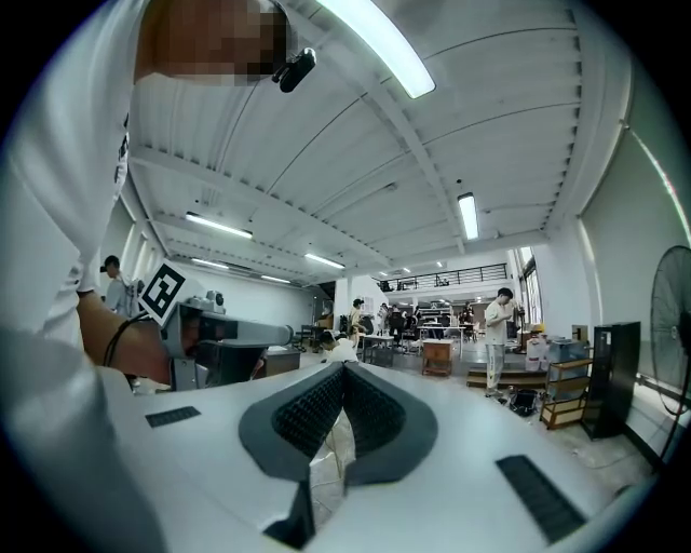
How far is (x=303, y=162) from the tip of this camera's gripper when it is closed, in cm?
212.0

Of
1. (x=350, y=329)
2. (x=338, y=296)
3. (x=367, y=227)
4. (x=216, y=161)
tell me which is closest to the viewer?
(x=216, y=161)

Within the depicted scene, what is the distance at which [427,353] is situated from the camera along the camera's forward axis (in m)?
3.249

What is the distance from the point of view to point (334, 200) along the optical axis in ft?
7.485

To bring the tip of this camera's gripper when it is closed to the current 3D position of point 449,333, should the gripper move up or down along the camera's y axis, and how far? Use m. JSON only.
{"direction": "down", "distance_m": 1.422}

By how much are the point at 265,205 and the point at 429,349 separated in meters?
4.171

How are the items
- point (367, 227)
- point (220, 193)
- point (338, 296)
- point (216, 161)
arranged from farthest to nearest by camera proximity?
point (338, 296)
point (367, 227)
point (220, 193)
point (216, 161)

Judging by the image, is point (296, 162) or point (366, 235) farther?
point (366, 235)

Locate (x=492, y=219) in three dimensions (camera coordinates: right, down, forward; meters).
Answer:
(2.626, -1.073, 2.232)

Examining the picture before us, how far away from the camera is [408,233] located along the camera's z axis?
309.2 cm

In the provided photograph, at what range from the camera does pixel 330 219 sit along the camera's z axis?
109.66 inches

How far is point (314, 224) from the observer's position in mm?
2783

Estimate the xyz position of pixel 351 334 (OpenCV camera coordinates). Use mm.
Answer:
(117, 1291, 3715)

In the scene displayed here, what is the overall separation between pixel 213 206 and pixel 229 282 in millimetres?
3568

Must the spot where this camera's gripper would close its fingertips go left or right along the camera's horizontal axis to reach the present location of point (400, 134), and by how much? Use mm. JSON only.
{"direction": "right", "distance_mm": 527}

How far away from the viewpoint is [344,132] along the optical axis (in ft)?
4.123

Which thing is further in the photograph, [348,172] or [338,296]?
[338,296]

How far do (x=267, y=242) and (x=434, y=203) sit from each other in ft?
11.869

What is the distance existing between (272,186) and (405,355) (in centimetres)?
466.4

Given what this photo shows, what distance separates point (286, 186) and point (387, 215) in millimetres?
1633

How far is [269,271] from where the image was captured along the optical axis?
211.67 inches

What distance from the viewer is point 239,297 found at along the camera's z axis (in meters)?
5.117

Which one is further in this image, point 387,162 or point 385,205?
point 385,205

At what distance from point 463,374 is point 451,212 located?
336.1 cm

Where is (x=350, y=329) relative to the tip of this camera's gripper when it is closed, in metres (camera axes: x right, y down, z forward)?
(0.099, 1.138, 3.629)

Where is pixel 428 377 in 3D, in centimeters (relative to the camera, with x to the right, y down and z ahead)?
(178.0, 213.8, 301.5)

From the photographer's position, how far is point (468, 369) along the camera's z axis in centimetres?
281.1
